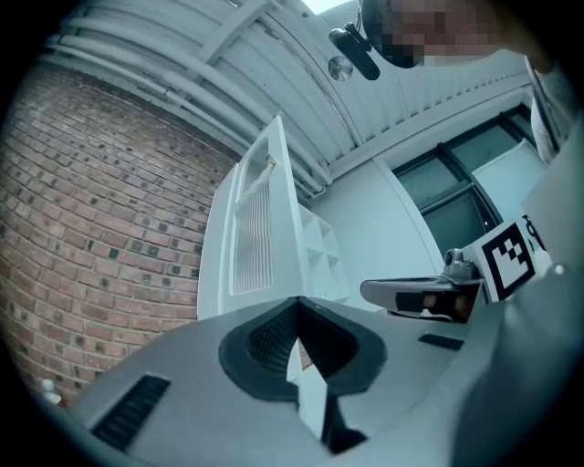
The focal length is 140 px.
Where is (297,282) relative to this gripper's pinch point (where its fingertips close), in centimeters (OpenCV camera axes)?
(-0.5, 0.7, 5.2)

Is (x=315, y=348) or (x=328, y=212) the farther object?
(x=328, y=212)

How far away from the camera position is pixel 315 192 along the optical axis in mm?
1697

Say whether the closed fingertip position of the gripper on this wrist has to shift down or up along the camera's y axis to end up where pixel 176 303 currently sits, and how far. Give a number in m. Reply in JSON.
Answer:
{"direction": "down", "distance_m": 0.231}

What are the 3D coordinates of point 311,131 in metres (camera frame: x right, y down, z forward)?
(0.190, -1.130, 1.337)

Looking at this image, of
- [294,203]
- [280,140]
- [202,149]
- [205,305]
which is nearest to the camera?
[294,203]

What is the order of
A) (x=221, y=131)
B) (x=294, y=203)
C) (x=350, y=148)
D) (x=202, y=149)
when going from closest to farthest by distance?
1. (x=294, y=203)
2. (x=202, y=149)
3. (x=221, y=131)
4. (x=350, y=148)

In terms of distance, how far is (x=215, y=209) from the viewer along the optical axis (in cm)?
57.8

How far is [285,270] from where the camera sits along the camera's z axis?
18.1 cm

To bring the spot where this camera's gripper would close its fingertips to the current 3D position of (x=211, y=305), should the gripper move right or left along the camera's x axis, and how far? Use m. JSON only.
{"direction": "left", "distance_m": 0.257}

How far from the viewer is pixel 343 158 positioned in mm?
1635

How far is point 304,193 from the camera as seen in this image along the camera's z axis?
1.769 metres

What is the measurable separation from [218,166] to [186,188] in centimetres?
34.4

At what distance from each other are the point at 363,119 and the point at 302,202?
1.261m

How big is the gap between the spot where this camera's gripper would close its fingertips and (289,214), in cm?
13.2

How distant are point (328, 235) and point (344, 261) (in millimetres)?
385

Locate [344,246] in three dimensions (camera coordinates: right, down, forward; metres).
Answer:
(0.539, 0.155, 1.438)

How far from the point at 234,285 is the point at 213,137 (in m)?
1.243

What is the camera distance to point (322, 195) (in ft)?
6.037

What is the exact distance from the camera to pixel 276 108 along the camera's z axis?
3.500 ft

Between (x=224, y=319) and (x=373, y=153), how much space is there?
197.1cm

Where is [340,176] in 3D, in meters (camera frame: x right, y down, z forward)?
(0.622, -0.757, 1.732)

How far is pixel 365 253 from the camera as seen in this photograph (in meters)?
1.277

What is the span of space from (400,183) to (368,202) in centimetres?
40.1

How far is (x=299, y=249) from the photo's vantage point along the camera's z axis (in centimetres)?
17.8

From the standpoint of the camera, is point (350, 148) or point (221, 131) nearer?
point (221, 131)

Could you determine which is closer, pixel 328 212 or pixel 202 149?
pixel 202 149
